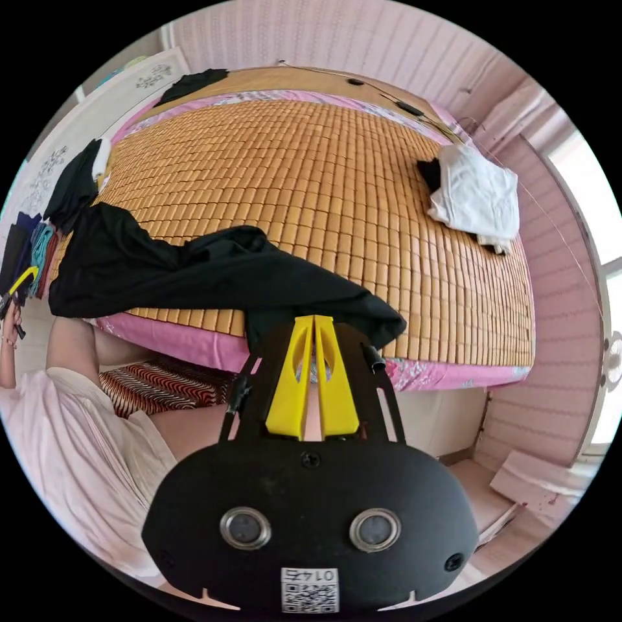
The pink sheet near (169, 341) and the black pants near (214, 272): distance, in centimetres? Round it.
~15 centimetres
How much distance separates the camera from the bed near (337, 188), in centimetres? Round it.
~31 centimetres
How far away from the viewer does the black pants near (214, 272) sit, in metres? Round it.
~0.24 metres
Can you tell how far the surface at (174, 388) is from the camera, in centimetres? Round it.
~34 centimetres
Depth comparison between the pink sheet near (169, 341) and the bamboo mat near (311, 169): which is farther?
the bamboo mat
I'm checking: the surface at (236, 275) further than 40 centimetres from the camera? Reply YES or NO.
NO
